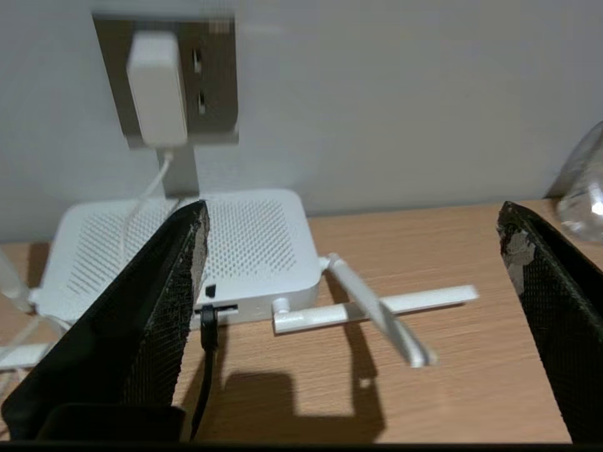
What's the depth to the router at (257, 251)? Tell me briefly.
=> That's 33.0 cm.
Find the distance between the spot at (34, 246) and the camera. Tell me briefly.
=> Roughly 35.6 cm.
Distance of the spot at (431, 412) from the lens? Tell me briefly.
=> It's about 27.5 cm away.
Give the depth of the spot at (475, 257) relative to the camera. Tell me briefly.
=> Maybe 37.9 cm.
